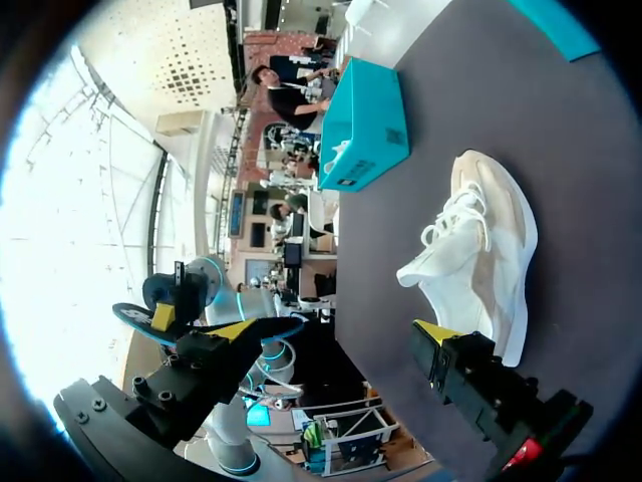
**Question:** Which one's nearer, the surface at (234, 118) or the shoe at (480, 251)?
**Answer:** The shoe at (480, 251).

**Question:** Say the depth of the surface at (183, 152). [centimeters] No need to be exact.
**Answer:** Around 567 cm.

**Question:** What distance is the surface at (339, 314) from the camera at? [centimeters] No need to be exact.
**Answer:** Around 92 cm.

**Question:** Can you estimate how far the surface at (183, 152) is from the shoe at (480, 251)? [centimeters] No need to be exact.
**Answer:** Around 869 cm.

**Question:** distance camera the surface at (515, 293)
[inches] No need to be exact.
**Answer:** Around 6 in.

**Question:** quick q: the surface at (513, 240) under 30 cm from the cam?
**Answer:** Yes.

